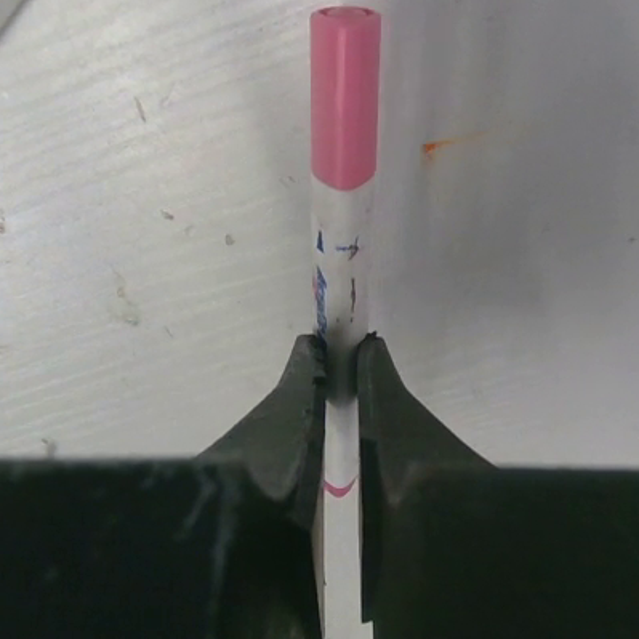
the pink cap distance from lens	10.1 cm
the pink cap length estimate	3.1 cm
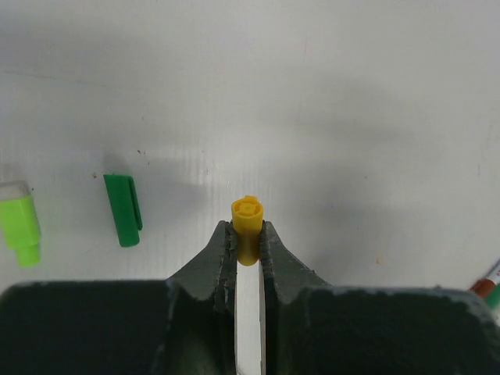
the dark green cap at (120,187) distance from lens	16.5 cm
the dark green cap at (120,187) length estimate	4.0 cm
